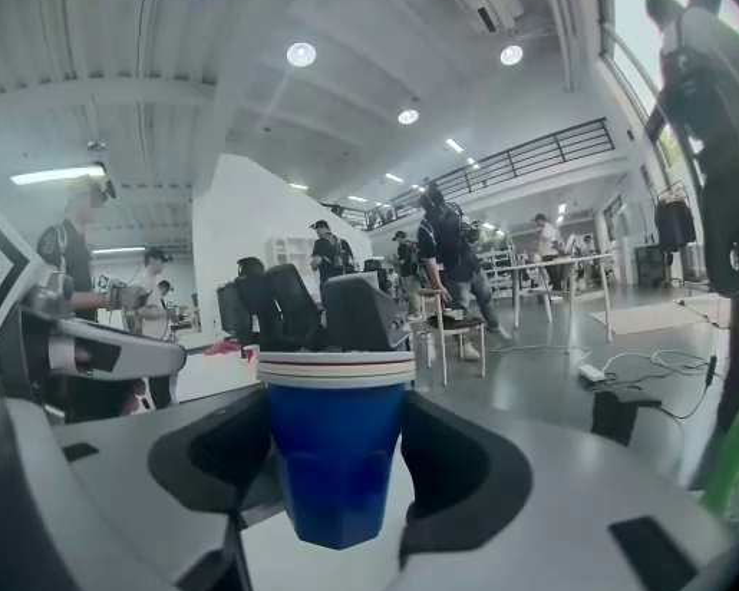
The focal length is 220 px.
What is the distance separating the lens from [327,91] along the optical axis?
13.542 feet

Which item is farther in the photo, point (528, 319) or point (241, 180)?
point (241, 180)

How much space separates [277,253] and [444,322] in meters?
3.120

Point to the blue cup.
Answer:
(335, 445)

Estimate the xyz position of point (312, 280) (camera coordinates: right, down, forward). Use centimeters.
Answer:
(-109.8, -28.7, 402.7)

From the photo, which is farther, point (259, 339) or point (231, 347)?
point (259, 339)

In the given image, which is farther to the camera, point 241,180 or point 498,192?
point 498,192

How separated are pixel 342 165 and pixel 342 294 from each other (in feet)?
25.919

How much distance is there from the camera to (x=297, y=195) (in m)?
4.172

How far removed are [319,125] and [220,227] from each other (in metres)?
4.897

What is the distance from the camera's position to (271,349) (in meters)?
1.743

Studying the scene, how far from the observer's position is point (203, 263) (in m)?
2.271

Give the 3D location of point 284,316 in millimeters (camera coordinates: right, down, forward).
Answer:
(-679, 173, 1651)

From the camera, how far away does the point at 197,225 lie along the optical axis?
2197 mm

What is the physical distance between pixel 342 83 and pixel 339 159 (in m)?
3.086

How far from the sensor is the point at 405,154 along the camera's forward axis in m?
6.230

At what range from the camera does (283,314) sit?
1.657m

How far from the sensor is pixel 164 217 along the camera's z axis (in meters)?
2.829
